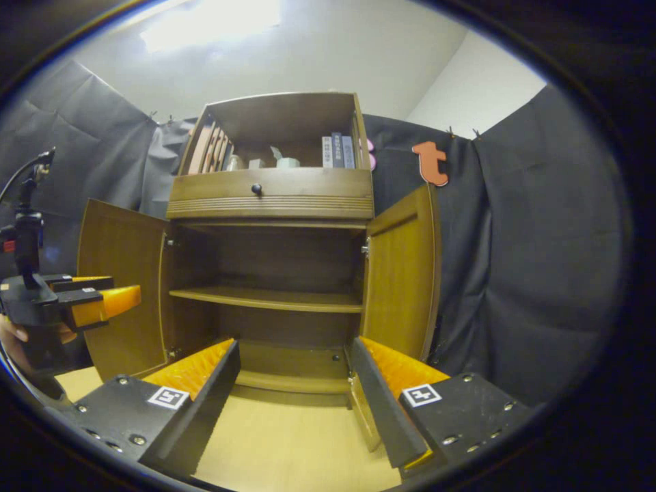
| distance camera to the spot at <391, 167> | 92.3 centimeters |
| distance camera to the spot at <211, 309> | 74.3 centimeters |
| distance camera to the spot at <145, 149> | 68.3 centimeters |
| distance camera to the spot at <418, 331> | 22.9 centimeters |
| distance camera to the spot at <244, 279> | 82.2 centimeters |
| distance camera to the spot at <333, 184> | 49.2 centimeters |
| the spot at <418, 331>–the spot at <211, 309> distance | 78.6 centimeters |
